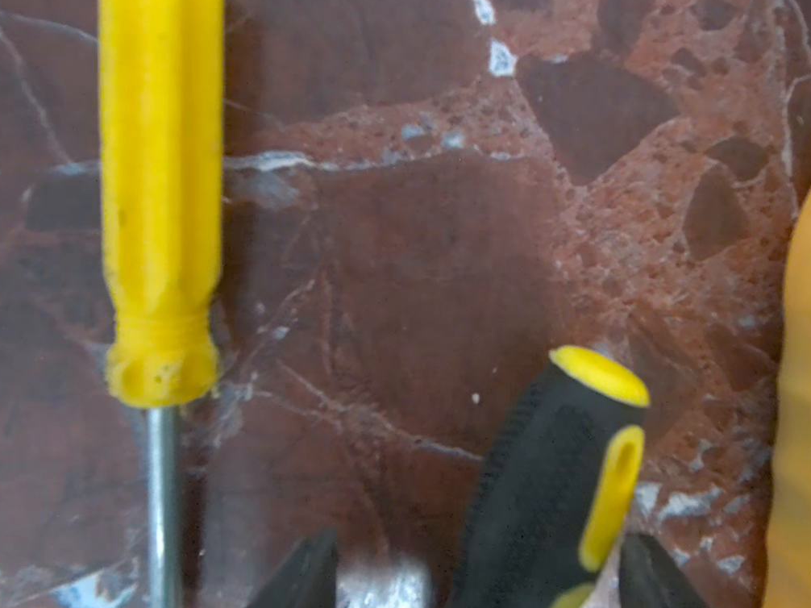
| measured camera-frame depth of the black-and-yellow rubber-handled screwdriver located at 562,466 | 3.4 in |
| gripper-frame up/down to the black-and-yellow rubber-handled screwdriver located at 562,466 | 0.8 in up |
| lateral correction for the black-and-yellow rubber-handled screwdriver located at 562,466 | right |
